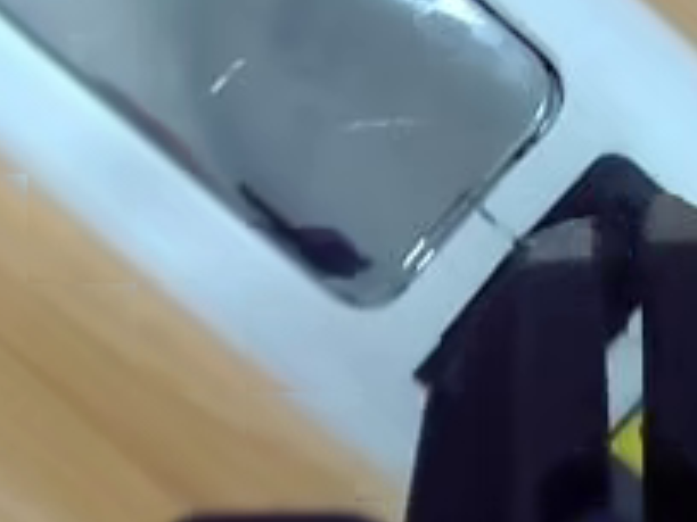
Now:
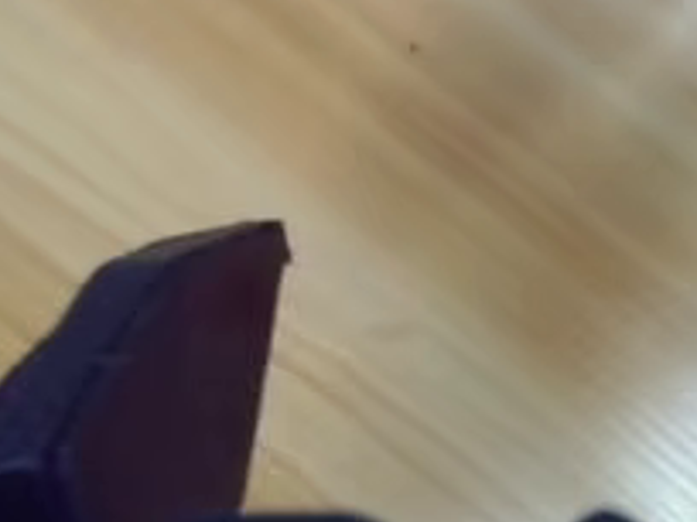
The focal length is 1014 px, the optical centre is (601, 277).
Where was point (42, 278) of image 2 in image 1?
out of view
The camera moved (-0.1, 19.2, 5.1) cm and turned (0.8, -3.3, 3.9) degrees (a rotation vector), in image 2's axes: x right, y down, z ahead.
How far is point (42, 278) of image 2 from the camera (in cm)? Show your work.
In image 1: out of view, so can't triangulate
Estimated depth ≈ 32.3 cm
